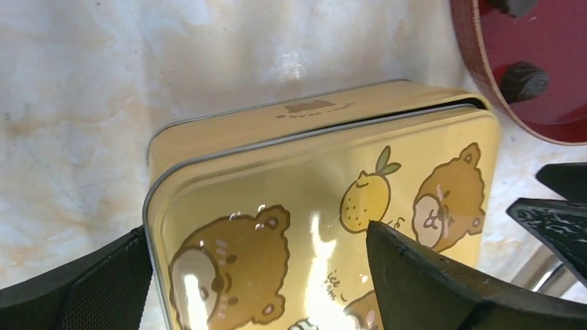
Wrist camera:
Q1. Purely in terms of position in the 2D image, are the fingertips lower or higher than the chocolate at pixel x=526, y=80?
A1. lower

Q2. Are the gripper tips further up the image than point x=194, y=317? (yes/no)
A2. yes

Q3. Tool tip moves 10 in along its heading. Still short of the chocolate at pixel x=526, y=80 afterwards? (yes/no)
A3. no

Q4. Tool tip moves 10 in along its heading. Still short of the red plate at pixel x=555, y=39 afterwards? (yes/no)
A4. no

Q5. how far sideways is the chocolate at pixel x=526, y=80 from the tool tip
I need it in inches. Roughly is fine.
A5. 7 to the right

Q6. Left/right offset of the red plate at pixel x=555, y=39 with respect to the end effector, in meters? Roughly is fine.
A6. 0.21 to the right

